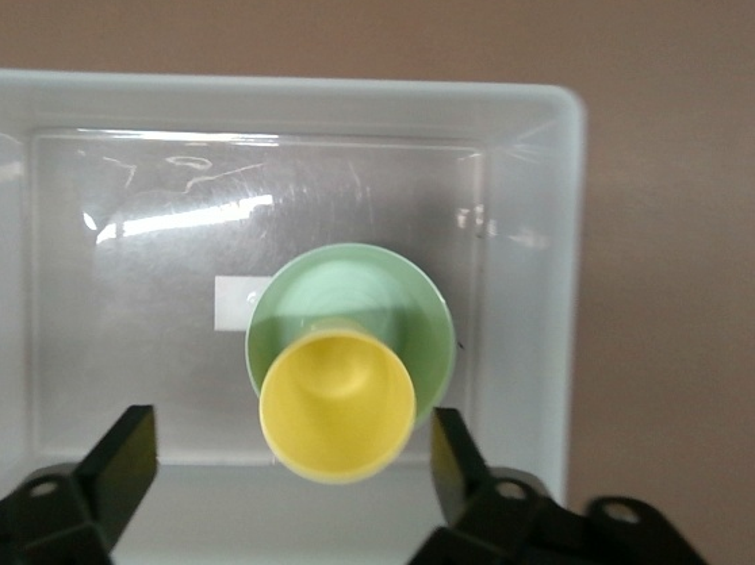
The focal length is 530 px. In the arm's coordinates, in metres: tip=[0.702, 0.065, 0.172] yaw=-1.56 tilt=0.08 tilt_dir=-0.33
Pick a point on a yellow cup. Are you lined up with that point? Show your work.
Yellow cup: pixel (338, 395)
Going straight down, the gripper lands at: (303, 342)
Error right in the picture: about 0.022 m
Error up in the picture: about -0.033 m
Picture right, in the arm's axes = (cos(yaw), sin(yaw)) = (cos(-1.56), sin(-1.56)) = (0.011, -1.000)
Picture up, in the arm's axes = (-sin(yaw), cos(yaw)) = (1.000, 0.011)
Move = error right * picture right + error up * picture up = 0.022 * (0.011, -1.000) + (-0.033) * (1.000, 0.011) = (-0.033, -0.022) m
Goal = tip + move = (0.702, 0.065) + (-0.033, -0.022) = (0.669, 0.043) m
Length of the move = sqrt((-0.033)^2 + (-0.022)^2) = 0.040 m
Lined up (within 0.02 m)? 0.040 >= 0.02, so no
